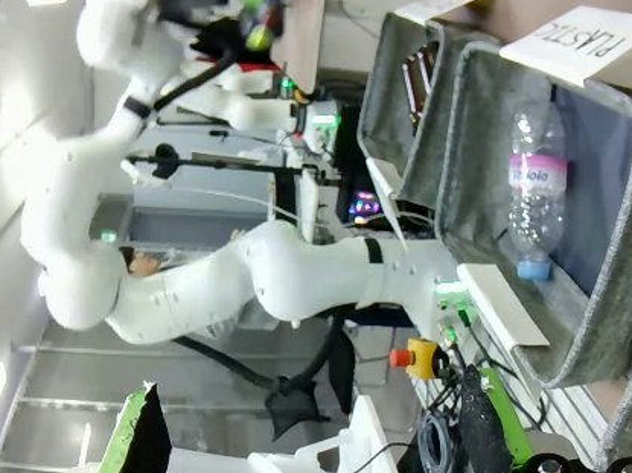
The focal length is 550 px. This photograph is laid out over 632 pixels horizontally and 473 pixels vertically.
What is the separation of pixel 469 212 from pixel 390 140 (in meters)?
0.33

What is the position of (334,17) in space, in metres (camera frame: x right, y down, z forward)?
(0.072, -0.795, 1.911)

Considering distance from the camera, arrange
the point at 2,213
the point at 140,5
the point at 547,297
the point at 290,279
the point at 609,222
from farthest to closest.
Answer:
the point at 2,213
the point at 290,279
the point at 140,5
the point at 547,297
the point at 609,222

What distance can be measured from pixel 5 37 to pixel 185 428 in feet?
8.98

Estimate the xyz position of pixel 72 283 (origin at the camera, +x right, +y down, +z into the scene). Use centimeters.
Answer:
(-34.6, 6.5, 73.7)

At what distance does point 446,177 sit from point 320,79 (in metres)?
1.52

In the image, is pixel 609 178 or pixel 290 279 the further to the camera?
pixel 290 279

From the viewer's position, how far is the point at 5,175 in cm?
309.9

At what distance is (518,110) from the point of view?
1.765ft

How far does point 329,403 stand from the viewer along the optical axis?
10.385ft

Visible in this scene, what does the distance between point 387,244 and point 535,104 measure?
0.44 meters

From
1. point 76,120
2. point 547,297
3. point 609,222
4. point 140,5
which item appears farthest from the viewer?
point 76,120

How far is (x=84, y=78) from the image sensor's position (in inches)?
182.23

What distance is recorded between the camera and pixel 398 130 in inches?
35.66

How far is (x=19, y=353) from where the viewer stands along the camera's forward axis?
3.30m

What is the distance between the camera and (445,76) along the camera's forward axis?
60.2cm

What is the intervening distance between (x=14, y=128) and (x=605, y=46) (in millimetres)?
3647

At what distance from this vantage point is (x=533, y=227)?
19.86 inches

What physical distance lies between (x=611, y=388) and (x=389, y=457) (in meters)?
0.68

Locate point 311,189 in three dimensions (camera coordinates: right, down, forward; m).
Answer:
(-0.016, -0.174, 2.047)

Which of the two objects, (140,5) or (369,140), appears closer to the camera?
(140,5)

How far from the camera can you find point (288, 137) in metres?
2.23

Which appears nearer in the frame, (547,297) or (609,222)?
(609,222)
